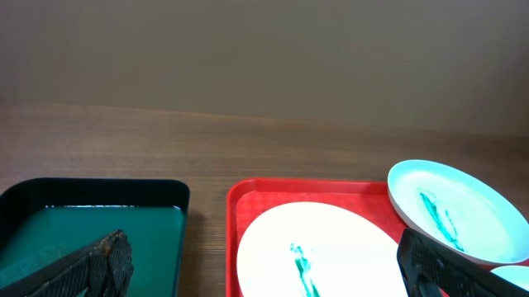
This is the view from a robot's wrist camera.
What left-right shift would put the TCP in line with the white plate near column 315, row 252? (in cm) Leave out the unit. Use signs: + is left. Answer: -5.6
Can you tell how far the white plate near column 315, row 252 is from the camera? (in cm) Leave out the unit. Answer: 29.9
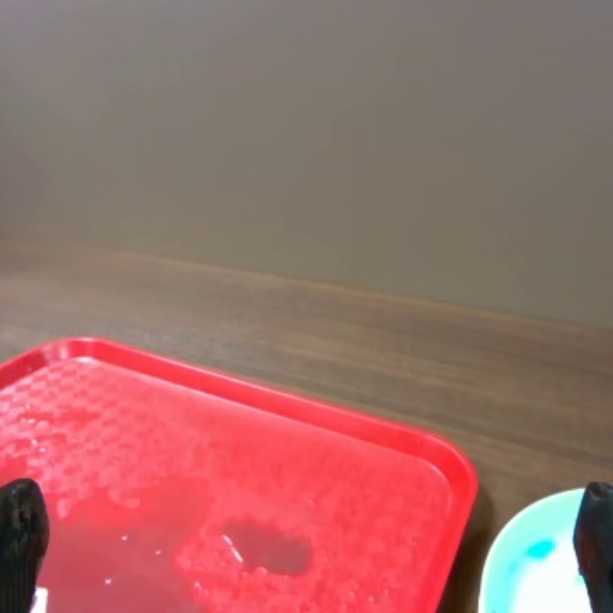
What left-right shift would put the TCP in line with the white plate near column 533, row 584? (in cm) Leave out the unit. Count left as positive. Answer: -11.4
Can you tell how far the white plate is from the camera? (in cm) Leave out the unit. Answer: 28.3
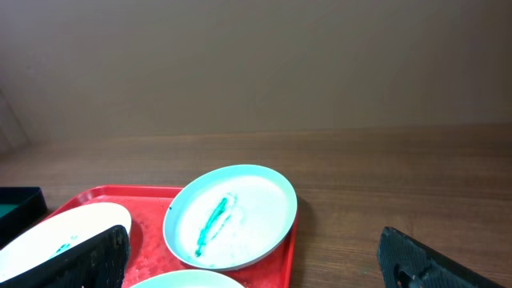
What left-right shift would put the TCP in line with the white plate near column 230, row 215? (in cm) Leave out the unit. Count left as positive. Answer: +3.5
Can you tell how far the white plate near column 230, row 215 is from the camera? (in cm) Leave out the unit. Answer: 36.4
